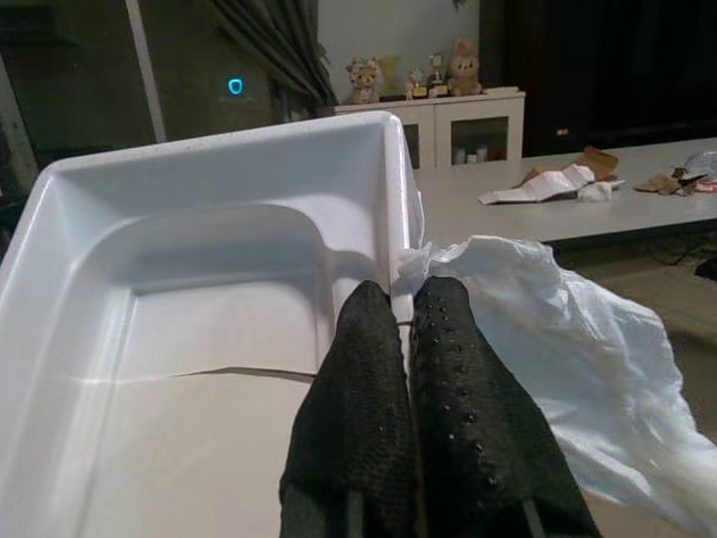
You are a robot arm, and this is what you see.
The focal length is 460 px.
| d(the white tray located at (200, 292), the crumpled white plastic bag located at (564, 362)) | 10.0 cm |
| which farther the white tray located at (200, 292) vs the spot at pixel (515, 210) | The spot at pixel (515, 210) |
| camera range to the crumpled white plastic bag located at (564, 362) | 10.2 cm |
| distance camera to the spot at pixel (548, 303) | 9.8 cm |
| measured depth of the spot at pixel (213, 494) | 10.5 cm |
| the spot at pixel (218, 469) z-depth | 10.8 cm |
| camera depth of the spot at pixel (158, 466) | 11.2 cm |
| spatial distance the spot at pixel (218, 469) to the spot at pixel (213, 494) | 0.5 cm |
